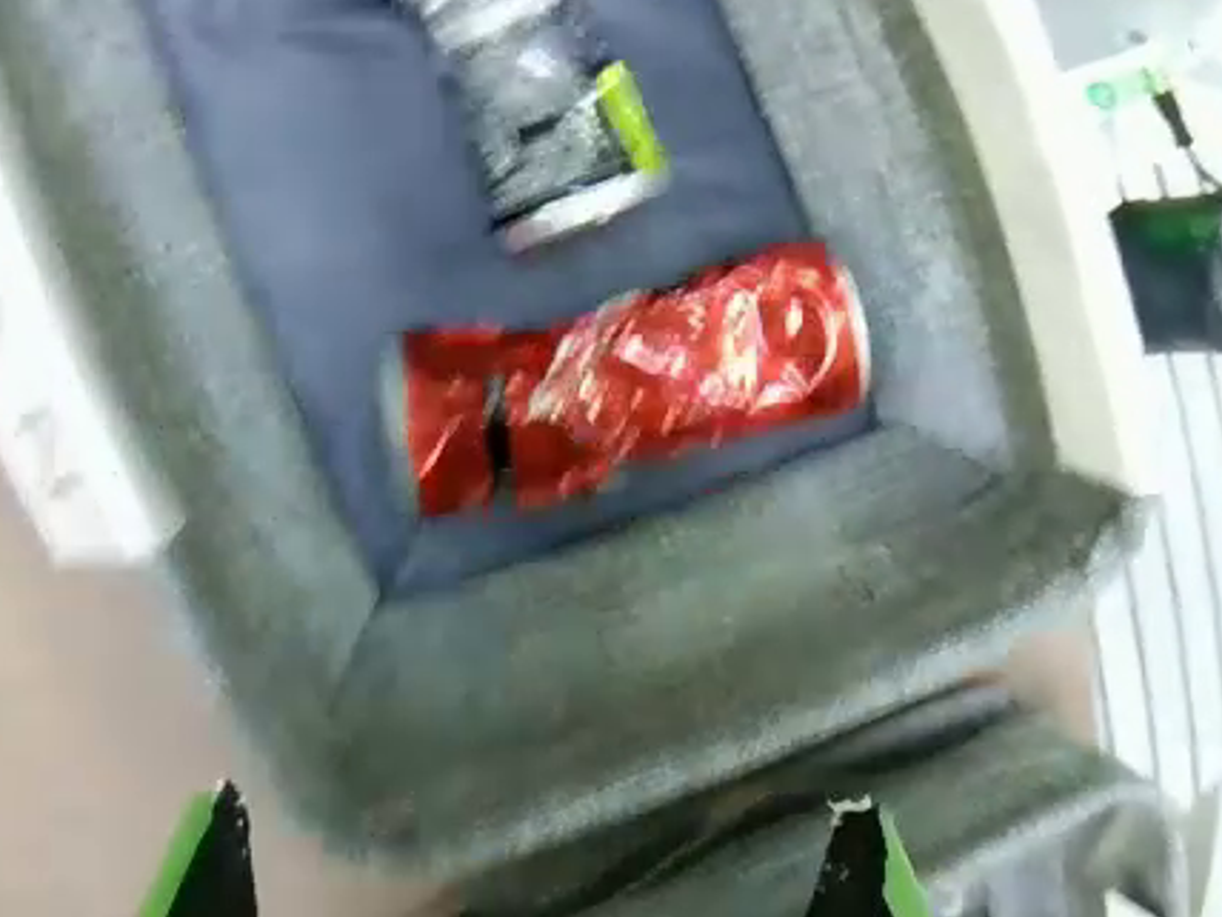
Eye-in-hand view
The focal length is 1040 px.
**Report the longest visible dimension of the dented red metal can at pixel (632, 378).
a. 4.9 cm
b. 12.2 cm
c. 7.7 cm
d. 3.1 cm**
b

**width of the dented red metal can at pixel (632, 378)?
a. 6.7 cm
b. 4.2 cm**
b

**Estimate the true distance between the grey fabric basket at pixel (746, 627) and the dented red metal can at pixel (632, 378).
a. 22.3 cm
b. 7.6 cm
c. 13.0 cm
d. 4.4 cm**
b

